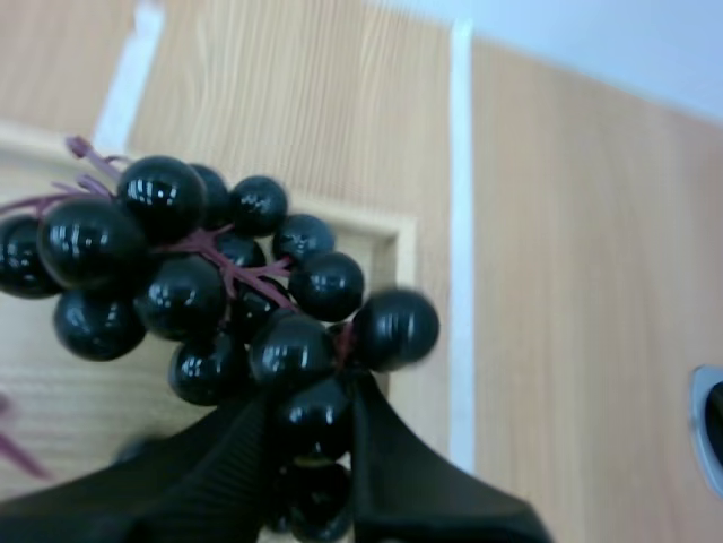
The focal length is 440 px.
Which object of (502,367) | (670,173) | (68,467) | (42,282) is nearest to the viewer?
(42,282)

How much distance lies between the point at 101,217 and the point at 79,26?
0.207 meters

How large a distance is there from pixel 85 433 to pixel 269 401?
0.103 m

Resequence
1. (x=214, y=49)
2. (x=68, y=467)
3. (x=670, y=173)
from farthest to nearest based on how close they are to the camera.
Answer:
(x=670, y=173), (x=214, y=49), (x=68, y=467)

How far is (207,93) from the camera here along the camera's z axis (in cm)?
24.6

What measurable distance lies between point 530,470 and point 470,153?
194 mm

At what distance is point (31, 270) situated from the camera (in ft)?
0.334

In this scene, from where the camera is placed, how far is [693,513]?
0.240 metres

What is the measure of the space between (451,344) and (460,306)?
0.024 m

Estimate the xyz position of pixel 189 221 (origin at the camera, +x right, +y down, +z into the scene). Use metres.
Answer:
(-0.046, -0.014, 0.115)

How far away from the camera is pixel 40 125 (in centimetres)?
21.0

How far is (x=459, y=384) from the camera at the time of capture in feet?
0.741

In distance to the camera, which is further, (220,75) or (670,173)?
(670,173)

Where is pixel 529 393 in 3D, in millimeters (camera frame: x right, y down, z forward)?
(89, 64, 237)

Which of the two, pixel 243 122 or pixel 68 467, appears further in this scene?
pixel 243 122

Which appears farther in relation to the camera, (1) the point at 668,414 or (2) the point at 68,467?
(1) the point at 668,414

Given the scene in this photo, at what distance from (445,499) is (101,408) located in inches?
6.30

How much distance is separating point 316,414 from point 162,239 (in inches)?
2.37

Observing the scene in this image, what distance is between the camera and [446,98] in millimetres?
304

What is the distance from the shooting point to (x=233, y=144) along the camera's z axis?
0.782ft

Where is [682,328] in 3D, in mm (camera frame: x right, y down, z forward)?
(214, 36, 293)

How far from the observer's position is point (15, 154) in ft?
0.658

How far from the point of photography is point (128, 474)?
0.062 meters
